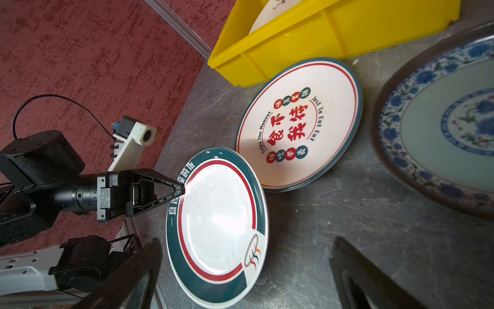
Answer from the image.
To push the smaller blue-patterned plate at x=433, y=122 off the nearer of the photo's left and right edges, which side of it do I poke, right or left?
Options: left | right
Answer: left
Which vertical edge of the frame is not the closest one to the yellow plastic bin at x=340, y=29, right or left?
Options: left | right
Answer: left
